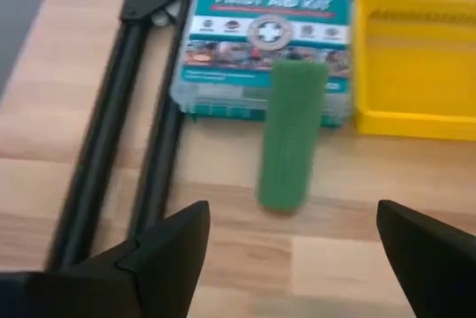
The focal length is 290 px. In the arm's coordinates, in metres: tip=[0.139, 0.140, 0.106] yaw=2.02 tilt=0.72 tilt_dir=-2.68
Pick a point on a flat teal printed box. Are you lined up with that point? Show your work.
Flat teal printed box: pixel (264, 44)
Spot straight below the gripper: (285, 243)
Offset right in the image ≈ -0.016 m
Offset up in the image ≈ 0.151 m
Image right, in the arm's axes = (cos(yaw), sin(yaw)) = (cos(2.02), sin(2.02)) = (-0.434, 0.901)
Image up, in the arm's axes = (-sin(yaw), cos(yaw)) = (-0.901, -0.434)
Move = offset right × image right + offset up × image up = -0.016 × (-0.434, 0.901) + 0.151 × (-0.901, -0.434) = (-0.129, -0.080) m
Target = tip + move = (0.139, 0.140) + (-0.129, -0.080) = (0.010, 0.060) m
Distance to move = √((-0.129)² + (-0.080)²) = 0.152 m
Lined up (within 0.02 m)? 0.152 ≥ 0.02, so no
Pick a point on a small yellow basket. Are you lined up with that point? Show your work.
Small yellow basket: pixel (437, 75)
Spot straight below the gripper: (285, 243)
Offset right in the image ≈ 0.146 m
Offset up in the image ≈ 0.151 m
Image right, in the arm's axes = (cos(yaw), sin(yaw)) = (cos(2.02), sin(2.02)) = (-0.434, 0.901)
Image up, in the arm's axes = (-sin(yaw), cos(yaw)) = (-0.901, -0.434)
Move = offset right × image right + offset up × image up = 0.146 × (-0.434, 0.901) + 0.151 × (-0.901, -0.434) = (-0.199, 0.066) m
Target = tip + move = (0.139, 0.140) + (-0.199, 0.066) = (-0.060, 0.206) m
Distance to move = √((-0.199)² + 0.066²) = 0.210 m
Lined up (within 0.02 m)? 0.210 ≥ 0.02, so no
